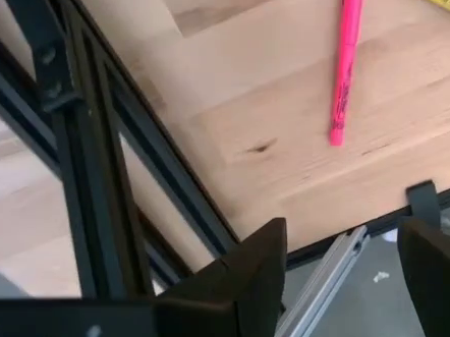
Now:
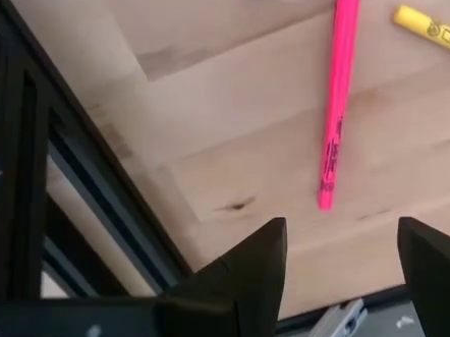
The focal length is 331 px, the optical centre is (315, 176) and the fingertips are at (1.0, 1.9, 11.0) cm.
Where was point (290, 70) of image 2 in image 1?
[307, 24]
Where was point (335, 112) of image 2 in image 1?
[346, 59]
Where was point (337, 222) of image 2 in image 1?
[345, 157]
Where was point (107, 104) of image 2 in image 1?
[145, 59]
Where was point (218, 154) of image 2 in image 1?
[244, 102]
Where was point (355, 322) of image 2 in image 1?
[361, 244]
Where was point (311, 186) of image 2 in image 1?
[322, 127]
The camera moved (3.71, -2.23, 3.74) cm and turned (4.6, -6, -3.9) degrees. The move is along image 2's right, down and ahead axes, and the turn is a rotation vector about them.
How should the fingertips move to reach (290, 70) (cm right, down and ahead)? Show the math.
In image 1: (307, 24)
Lens distortion: small
Without the rotation = (307, 24) rotated by (-4.6, 6, 3.9) degrees = (351, 55)
Parallax in x = 351 − 290 = 61 px
Pixels from centre = 351 − 315 = 36 px
Depth = (focal length × move right − pixels from centre × move ahead) / parallax = (331 × 3.71 − 36 × 3.74) / 61 = (1228.01 − 134.64) / 61 = 1093.37 / 61 = 17.9 cm
Right of the camera = (x − centre x) × depth / focal length = (290 − 315) × 17.9 / 331 = -1.4 cm
Down from the camera = (y − centre y) × depth / focal length = (70 − 176) × 17.9 / 331 = -5.7 cm
From the fingertips = (right, down, depth) − fingertips = (-1.4, -5.7, 17.9) − (1.0, 1.9, 11.0) = (-2.4, -7.6, 6.9) cm
Between the fingers? no
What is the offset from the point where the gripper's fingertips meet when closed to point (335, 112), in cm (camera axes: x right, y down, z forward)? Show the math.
In image 1: (346, 59)
Lens distortion: small
Without the rotation = (346, 59) rotated by (-4.6, 6, 3.9) degrees = (387, 90)
Parallax in x = 387 − 335 = 52 px
Pixels from centre = 387 − 315 = 72 px
Depth = (focal length × move right − pixels from centre × move ahead) / parallax = (331 × 3.71 − 72 × 3.74) / 52 = (1228.01 − 269.28) / 52 = 958.73 / 52 = 18.4 cm
Right of the camera = (x − centre x) × depth / focal length = (335 − 315) × 18.4 / 331 = 1.1 cm
Down from the camera = (y − centre y) × depth / focal length = (112 − 176) × 18.4 / 331 = -3.6 cm
From the fingertips = (right, down, depth) − fingertips = (1.1, -3.6, 18.4) − (1.0, 1.9, 11.0) = (0.1, -5.5, 7.4) cm
Between the fingers? no
